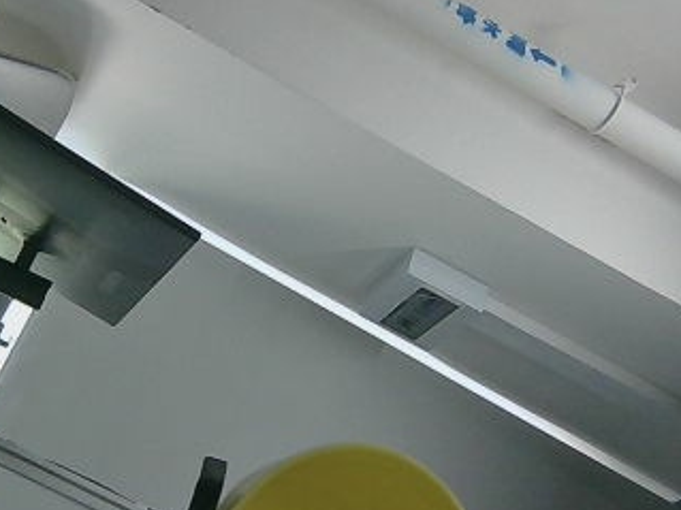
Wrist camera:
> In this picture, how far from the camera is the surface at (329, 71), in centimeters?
248.2 centimeters
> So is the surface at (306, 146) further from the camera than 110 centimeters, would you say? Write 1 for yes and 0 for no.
1
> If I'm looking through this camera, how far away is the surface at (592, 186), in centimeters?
269.9 centimeters
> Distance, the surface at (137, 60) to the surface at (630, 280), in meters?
1.373 meters
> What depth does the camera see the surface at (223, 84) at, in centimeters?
246.0 centimeters
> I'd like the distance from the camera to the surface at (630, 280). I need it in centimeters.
264.2 centimeters
